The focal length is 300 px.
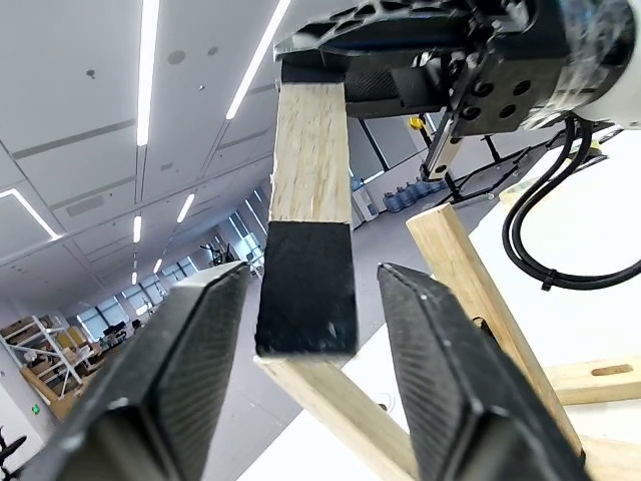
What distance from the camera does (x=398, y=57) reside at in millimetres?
131

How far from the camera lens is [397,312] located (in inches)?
3.61

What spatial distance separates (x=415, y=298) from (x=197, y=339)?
0.169 feet

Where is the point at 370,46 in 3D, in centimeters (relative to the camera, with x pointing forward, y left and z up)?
(12.9, -2.1, 8.9)

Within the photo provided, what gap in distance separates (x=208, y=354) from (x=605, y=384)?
0.371m

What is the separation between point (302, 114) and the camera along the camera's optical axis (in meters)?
0.126

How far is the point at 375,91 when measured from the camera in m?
0.163

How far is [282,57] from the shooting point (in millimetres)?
132

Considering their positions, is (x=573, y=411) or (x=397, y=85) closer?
(x=397, y=85)

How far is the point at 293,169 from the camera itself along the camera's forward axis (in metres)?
0.113

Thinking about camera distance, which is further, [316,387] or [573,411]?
[573,411]

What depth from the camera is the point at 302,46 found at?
0.422 feet

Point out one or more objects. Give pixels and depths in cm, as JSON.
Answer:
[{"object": "black cap", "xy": [305, 285], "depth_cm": 9.5}]

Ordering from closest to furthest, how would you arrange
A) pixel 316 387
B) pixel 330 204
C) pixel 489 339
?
pixel 489 339, pixel 330 204, pixel 316 387

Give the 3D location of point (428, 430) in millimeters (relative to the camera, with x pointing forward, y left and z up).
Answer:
(66, -23, -38)

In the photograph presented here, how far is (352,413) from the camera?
15.1cm

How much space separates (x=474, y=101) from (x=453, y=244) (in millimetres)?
118

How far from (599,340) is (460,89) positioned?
1.218 ft
